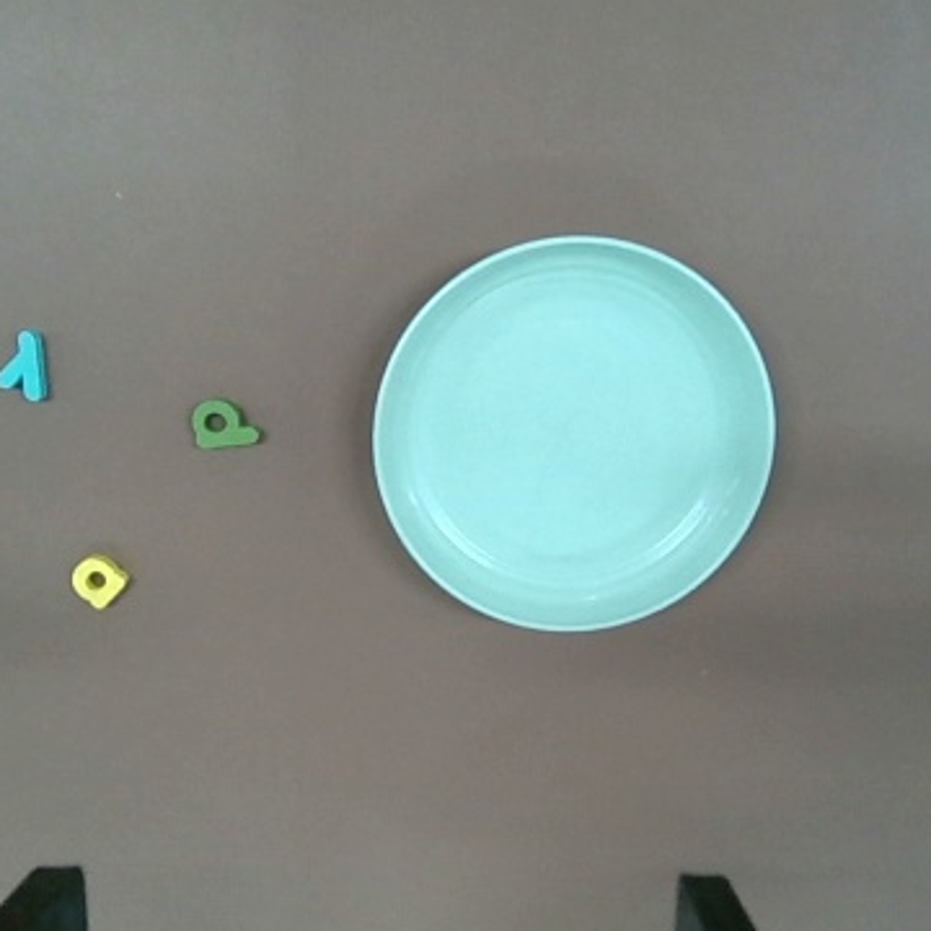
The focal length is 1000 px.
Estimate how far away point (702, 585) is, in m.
0.54
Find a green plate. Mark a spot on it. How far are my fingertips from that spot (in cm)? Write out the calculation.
Where the fingertips would meet: at (390, 896), depth ≈ 16.4 cm
Green plate: at (572, 433), depth ≈ 51.5 cm
Ahead = object depth - fingertip depth = 51.5 - 16.4 = 35.1 cm
Right of the fingertips ≈ 7.1 cm
Down from the fingertips ≈ -11.0 cm
Distance = √(ahead² + right² + down²) = √(35.1² + 7.1² + (-11.0)²) = 37.5 cm
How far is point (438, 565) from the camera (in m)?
0.52
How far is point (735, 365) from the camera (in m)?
0.49
